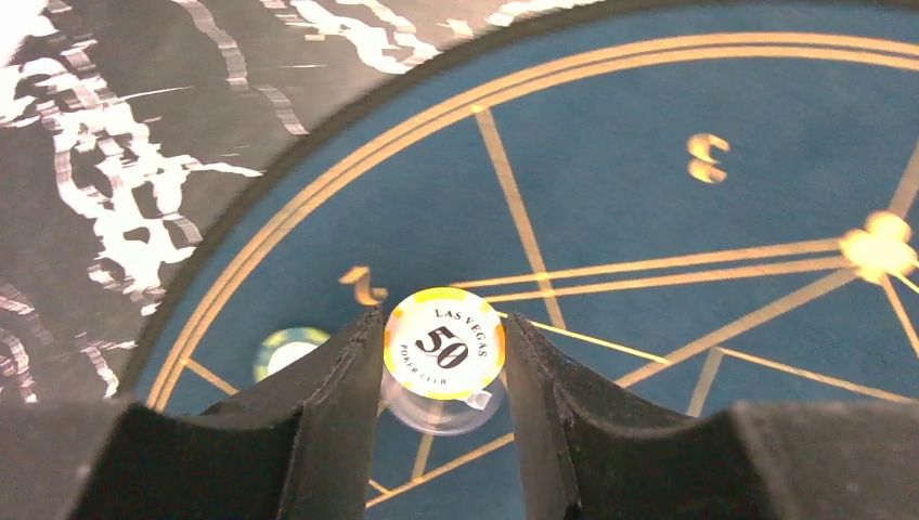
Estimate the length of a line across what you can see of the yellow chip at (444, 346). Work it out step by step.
True size ≈ 3.7 cm
Edges: (444, 287), (444, 399)
Size in pixels = 399 - 287 = 112 px
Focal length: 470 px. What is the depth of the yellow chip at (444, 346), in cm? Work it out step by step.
Distance = focal length · true size / size in pixels = 470 · 3.7 / 112 = 15.5 cm
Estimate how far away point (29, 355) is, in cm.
22.0
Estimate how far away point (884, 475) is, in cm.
3.1
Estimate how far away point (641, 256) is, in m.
0.184
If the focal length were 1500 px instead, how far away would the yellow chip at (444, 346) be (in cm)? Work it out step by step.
Distance = focal length · true size / size in pixels = 1500 · 3.7 / 112 = 49.6 cm
